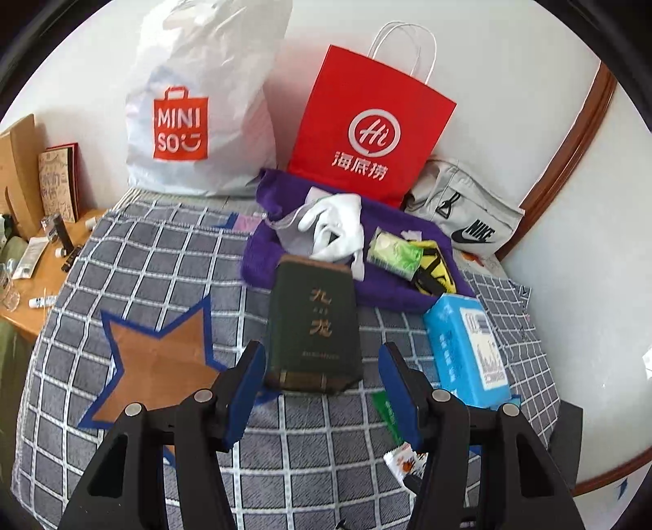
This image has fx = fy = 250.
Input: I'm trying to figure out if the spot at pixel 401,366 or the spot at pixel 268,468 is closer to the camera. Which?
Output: the spot at pixel 401,366
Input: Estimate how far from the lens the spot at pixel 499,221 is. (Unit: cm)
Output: approximately 47.8 centimetres
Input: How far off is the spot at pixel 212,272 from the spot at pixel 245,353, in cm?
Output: approximately 19.9 centimetres
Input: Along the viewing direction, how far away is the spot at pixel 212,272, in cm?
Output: approximately 27.2 centimetres
